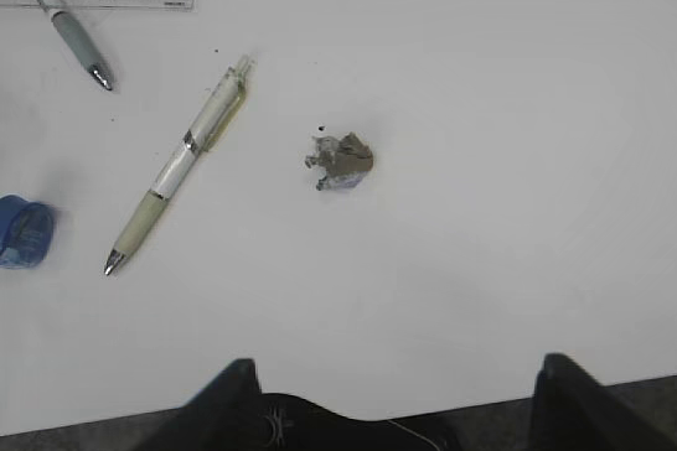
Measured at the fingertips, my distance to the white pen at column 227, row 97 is 28.0 cm.
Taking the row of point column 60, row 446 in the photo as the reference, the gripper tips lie above it.
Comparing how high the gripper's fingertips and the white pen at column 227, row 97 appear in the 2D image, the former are lower.
